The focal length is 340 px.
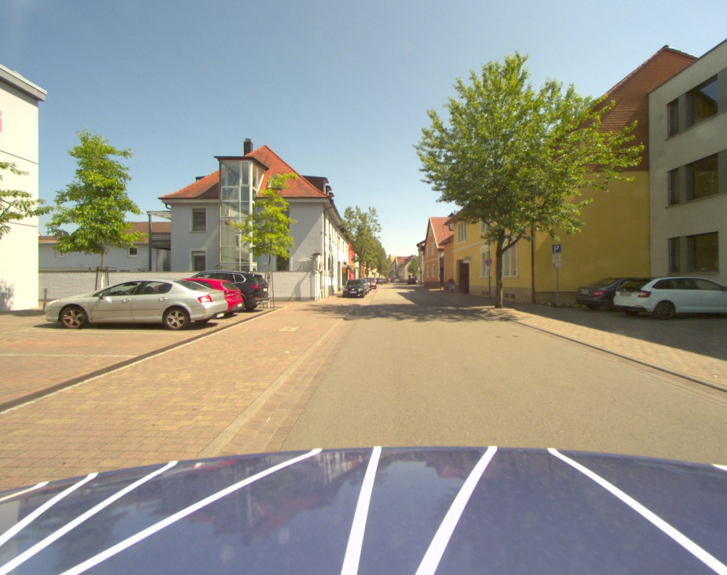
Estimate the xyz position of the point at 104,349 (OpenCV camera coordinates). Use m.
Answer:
(-5.77, 1.38, 7.93)

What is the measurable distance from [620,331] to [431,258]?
131ft

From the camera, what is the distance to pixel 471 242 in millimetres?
28742

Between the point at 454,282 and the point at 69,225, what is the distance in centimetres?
2933

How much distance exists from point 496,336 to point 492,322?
3.31 m

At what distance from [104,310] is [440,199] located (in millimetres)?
14363

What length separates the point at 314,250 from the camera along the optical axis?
983 inches

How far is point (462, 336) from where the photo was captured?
9.07 metres

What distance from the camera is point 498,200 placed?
52.7 ft

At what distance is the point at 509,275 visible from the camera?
20777mm

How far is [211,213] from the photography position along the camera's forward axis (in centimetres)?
2511

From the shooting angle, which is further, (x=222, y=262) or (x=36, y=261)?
(x=222, y=262)

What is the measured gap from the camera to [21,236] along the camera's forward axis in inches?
573

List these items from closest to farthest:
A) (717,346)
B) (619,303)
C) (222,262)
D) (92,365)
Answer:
(92,365) → (717,346) → (619,303) → (222,262)

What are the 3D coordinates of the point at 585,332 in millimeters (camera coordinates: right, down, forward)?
(6390, 1297, 9552)

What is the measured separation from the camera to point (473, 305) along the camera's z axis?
63.7ft

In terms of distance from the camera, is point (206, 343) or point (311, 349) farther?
point (206, 343)

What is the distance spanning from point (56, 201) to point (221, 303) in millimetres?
7267

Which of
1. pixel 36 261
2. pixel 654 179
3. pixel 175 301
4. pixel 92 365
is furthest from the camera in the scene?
pixel 654 179

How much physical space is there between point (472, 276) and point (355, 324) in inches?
746

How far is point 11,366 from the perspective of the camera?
652 centimetres

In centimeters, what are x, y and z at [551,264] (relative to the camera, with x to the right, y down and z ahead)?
(979, -118, 1722)

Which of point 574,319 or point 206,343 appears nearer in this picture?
point 206,343
